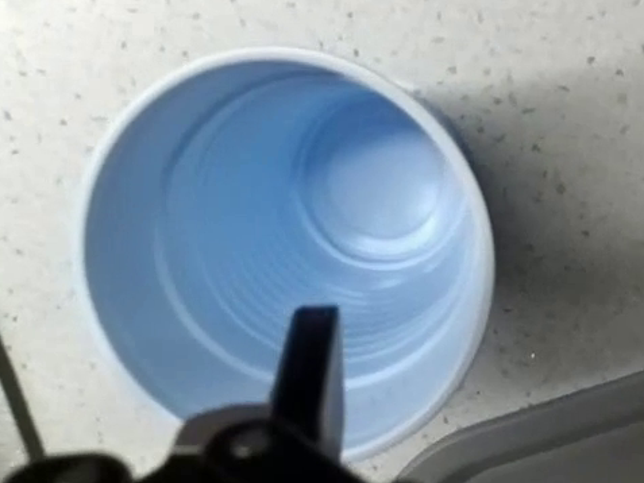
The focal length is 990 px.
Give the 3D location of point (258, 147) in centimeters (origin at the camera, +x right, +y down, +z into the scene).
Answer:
(-1.8, -2.7, 28.5)

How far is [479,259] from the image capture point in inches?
7.85

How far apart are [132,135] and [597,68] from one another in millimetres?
154

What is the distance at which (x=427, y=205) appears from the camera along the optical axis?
1.045 feet

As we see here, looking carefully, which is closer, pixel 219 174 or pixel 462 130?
pixel 219 174

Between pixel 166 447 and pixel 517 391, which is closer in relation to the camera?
pixel 517 391

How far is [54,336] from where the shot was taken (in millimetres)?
360

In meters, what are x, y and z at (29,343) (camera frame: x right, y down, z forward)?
(-0.103, 0.036, 0.363)

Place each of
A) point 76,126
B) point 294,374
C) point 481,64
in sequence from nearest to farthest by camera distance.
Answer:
point 294,374
point 481,64
point 76,126

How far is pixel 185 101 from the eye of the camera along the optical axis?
0.222 metres

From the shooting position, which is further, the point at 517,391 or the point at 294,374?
the point at 517,391

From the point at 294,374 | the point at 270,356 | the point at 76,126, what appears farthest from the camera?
the point at 76,126

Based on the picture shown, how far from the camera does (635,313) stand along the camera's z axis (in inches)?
12.27

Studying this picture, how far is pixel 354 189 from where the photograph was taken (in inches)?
12.73

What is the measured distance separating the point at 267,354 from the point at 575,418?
108 mm

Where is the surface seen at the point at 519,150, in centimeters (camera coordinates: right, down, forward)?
(6.3, -2.9, 31.0)

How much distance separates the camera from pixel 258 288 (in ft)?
0.912

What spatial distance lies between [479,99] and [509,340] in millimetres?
80

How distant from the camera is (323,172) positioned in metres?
0.323

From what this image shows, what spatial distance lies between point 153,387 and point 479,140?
13.9cm

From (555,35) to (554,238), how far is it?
64 mm

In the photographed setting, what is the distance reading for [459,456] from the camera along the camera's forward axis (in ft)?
1.039

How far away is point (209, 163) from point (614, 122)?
0.422 feet
